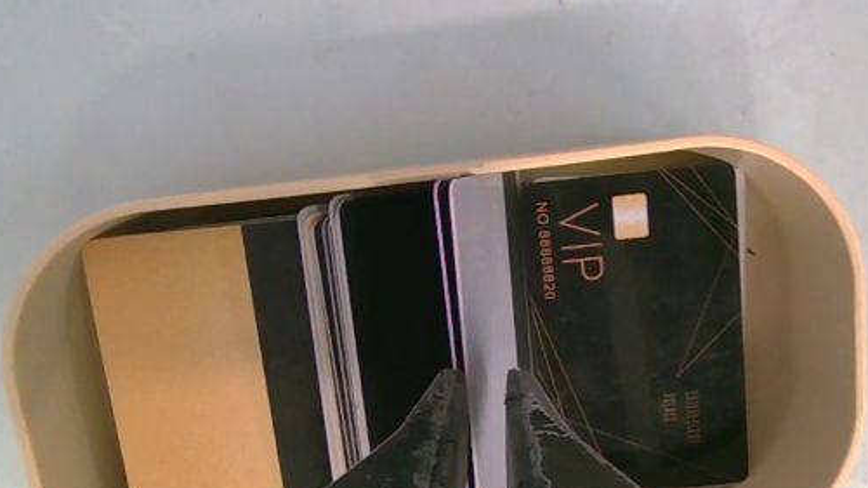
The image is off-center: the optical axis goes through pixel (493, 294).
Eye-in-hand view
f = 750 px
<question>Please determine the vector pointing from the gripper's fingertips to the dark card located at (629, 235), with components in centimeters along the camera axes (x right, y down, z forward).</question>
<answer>3.4, -3.2, 2.6</answer>
